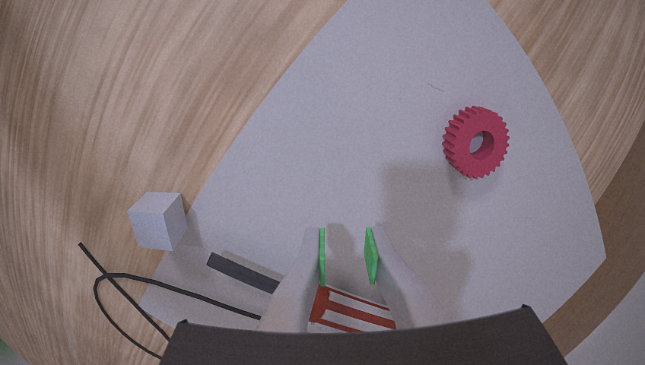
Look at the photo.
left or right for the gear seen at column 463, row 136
Right.
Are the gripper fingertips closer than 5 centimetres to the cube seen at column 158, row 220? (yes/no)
No.
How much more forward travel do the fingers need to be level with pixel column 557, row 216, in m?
0.037 metres.
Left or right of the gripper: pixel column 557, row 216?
Right.
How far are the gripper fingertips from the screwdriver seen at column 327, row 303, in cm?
5.5 centimetres.
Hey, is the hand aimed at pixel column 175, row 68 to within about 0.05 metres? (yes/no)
No.
